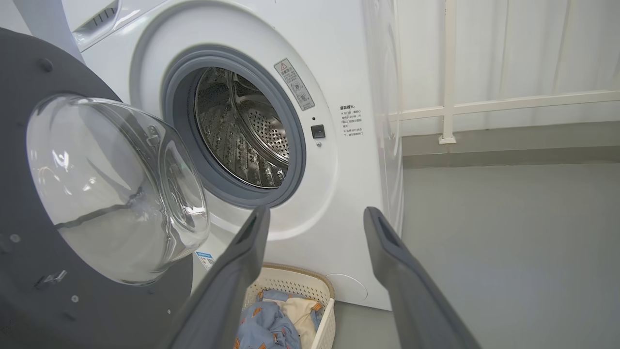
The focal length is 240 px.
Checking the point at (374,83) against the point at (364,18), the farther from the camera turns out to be the point at (374,83).
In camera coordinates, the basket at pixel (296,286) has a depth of 59.1 centimeters.
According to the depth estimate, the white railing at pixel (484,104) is 101.1 centimeters from the camera.
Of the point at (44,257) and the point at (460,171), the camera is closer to the point at (44,257).
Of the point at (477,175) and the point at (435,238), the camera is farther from the point at (477,175).
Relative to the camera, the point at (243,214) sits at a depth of 56.6 centimeters.
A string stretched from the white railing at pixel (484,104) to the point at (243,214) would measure 107.3 centimeters.
